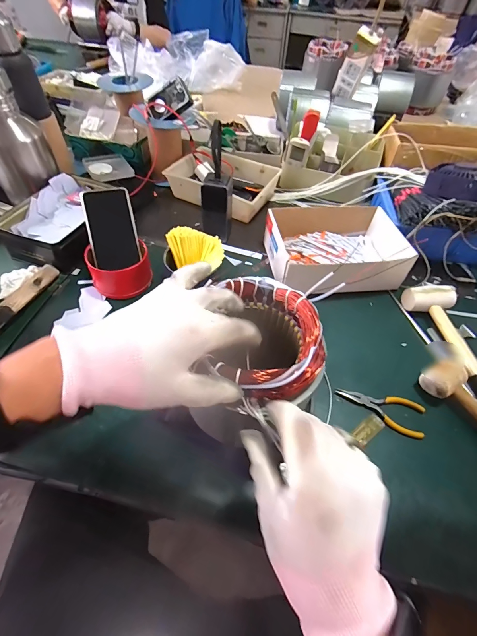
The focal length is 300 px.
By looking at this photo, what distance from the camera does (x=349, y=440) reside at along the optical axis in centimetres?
24.4

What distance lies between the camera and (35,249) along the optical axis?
58.6 cm

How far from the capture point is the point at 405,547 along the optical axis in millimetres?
344

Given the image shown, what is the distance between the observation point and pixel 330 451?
20.8 centimetres

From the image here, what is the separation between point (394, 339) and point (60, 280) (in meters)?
0.607

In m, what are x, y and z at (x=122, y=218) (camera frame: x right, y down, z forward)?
(-0.205, -0.175, 0.534)

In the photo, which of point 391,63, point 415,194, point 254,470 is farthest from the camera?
point 391,63

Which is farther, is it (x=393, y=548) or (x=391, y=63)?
(x=391, y=63)

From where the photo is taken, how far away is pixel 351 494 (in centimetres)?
19.0

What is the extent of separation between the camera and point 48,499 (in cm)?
48.2

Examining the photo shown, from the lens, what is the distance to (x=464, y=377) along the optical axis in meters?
0.436

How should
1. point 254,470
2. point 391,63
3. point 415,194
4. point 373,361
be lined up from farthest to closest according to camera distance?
point 391,63, point 415,194, point 373,361, point 254,470

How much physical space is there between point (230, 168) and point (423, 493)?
2.482ft

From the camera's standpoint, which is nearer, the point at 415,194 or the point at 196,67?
the point at 415,194

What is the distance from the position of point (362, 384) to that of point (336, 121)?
0.704 m

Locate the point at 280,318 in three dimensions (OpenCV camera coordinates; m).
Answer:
(0.049, 0.000, 0.352)

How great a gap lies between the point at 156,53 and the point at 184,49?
0.418 ft

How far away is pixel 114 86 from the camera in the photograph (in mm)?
855

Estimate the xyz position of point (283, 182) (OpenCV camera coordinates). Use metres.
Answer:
(0.116, -0.349, 0.780)

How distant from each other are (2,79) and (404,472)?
897 mm

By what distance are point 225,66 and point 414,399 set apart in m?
1.381

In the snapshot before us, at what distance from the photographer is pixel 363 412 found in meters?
0.428

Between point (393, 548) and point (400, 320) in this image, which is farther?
point (400, 320)
